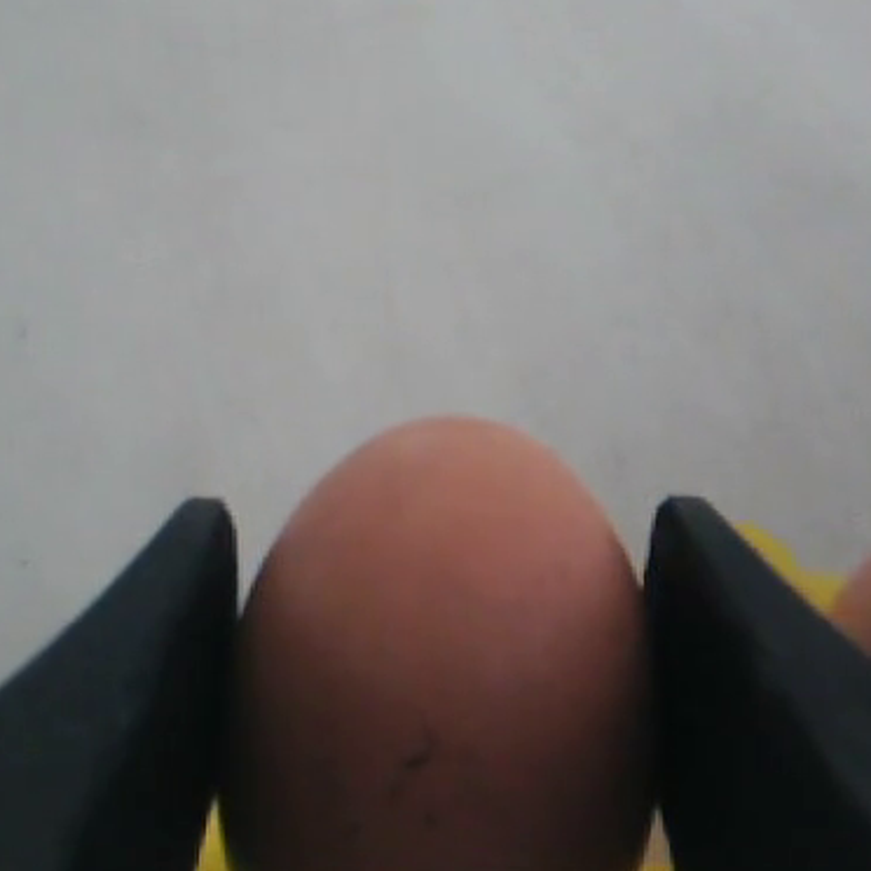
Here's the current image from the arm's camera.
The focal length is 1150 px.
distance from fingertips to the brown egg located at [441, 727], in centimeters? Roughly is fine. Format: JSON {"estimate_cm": 3}
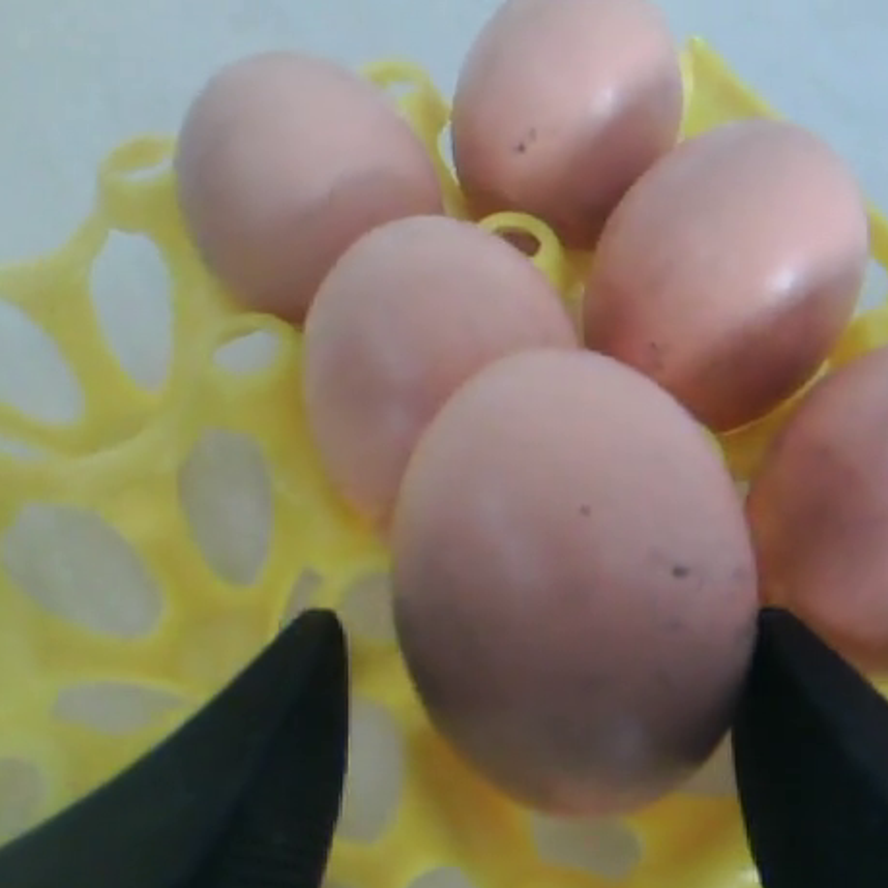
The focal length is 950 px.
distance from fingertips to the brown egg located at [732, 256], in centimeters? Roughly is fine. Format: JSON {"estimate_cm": 6}
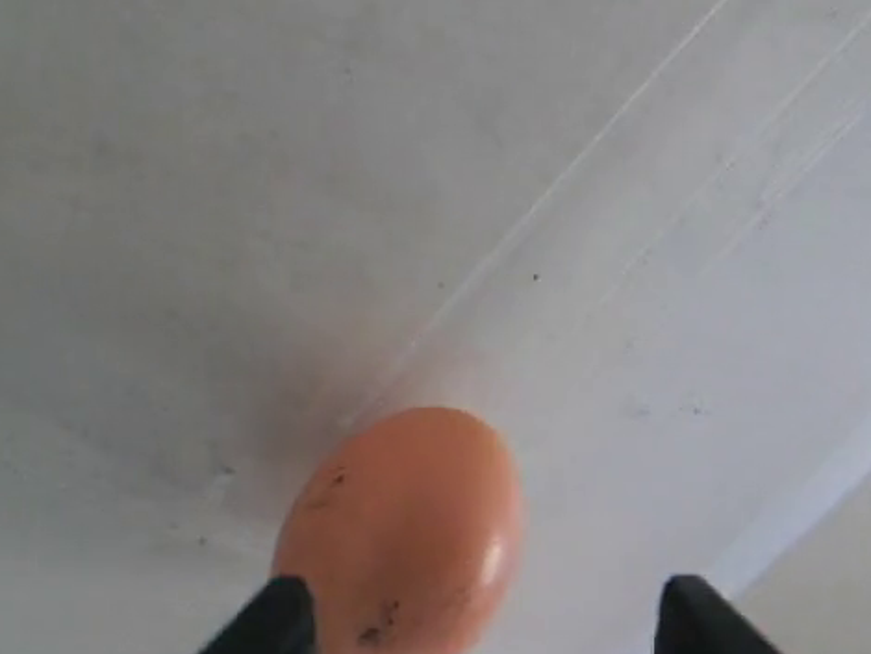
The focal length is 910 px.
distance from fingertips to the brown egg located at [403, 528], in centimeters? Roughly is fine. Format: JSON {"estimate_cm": 4}
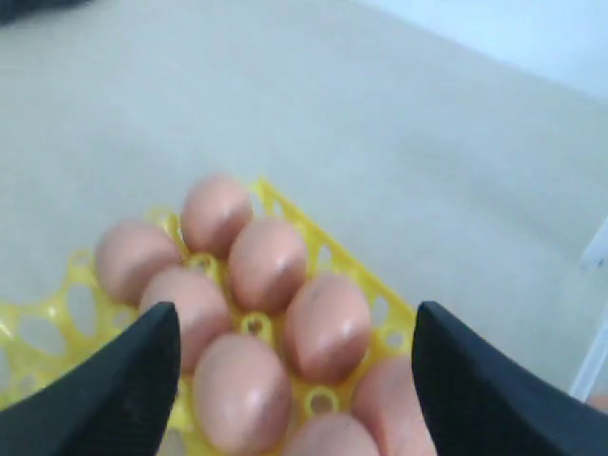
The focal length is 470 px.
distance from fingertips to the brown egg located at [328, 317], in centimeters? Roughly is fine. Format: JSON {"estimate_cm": 10}
